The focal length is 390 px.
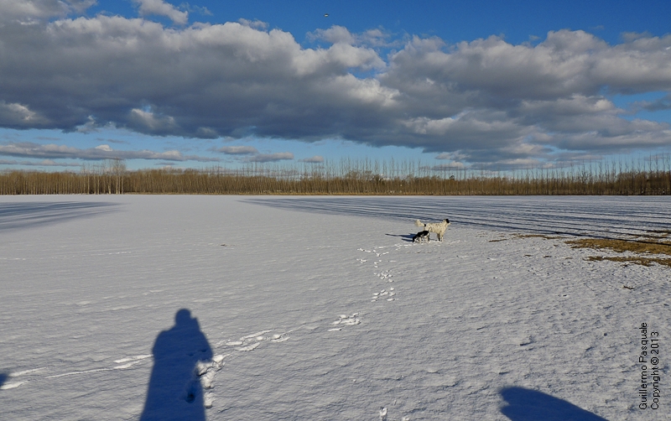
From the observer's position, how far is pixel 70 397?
2453mm

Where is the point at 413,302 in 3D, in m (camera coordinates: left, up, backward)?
(-0.86, -1.02, -4.33)

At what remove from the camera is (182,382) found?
264 centimetres

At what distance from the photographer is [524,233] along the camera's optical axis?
9.98m

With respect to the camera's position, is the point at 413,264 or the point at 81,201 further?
the point at 81,201

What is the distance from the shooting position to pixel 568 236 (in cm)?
920

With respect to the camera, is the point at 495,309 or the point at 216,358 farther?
the point at 495,309

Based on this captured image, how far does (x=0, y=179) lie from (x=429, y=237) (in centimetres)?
7357

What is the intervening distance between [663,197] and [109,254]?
38628mm

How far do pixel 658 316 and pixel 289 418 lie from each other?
363 cm

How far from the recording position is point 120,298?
15.0 feet

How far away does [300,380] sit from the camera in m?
2.64

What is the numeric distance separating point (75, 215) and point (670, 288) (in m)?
19.2

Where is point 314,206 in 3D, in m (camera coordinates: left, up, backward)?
(1.31, 0.23, -23.92)

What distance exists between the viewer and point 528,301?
14.1 feet

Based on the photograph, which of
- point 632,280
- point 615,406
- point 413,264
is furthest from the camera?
point 413,264

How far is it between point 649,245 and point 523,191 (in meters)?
44.4

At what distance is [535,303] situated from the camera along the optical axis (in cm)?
423

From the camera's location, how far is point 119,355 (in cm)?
305

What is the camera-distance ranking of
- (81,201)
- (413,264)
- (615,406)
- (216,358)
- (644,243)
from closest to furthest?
(615,406), (216,358), (413,264), (644,243), (81,201)

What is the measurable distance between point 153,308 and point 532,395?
11.9 ft

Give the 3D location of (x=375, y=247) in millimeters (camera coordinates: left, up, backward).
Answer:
(-834, -781, -8172)
